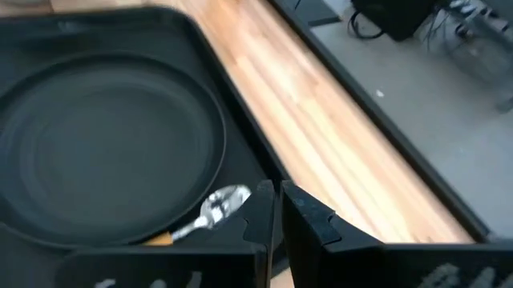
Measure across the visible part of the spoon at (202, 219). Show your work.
Real size ≈ 9.3 cm
Edge pixels: (178, 239), (245, 185)
Size in the image = √((245 - 178)² + (239 - 185)²) = 86 px
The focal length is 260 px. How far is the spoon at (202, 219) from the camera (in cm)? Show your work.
Depth = focal length × real size / size in the image = 260 × 9.3 / 86 = 28.1 cm
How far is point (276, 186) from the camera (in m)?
0.330
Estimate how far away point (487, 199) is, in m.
1.581
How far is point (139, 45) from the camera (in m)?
0.413
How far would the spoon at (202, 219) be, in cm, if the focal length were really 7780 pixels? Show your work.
Depth = focal length × real size / size in the image = 7780 × 9.3 / 86 = 841.3 cm
